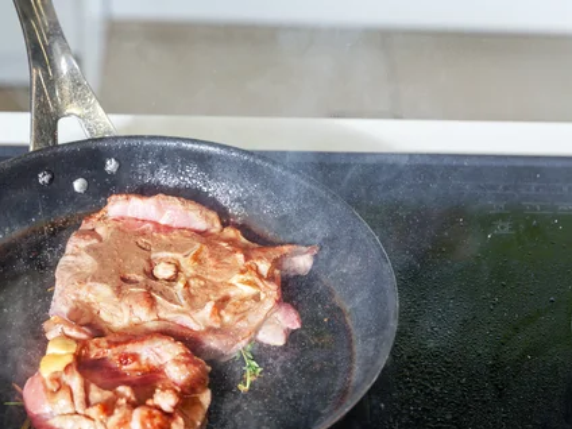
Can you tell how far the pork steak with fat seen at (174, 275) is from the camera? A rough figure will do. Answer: The distance from the camera to the pork steak with fat seen at (174, 275) is 0.71 m.
